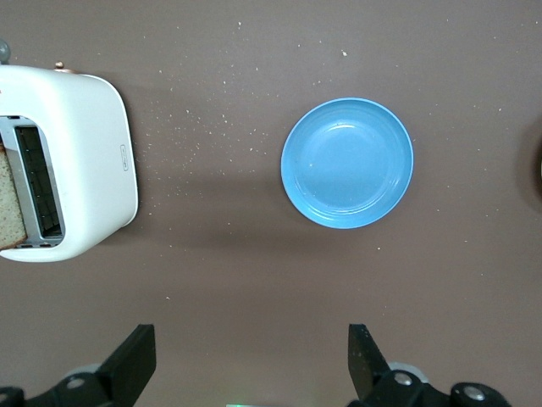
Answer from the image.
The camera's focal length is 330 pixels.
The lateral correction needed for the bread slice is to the left.
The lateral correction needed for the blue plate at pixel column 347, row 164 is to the right.
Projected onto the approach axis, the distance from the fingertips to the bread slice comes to 20.1 cm.
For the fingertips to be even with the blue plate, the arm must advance 35.5 cm.
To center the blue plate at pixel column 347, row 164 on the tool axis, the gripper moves 12.4 cm right and 9.7 cm up.
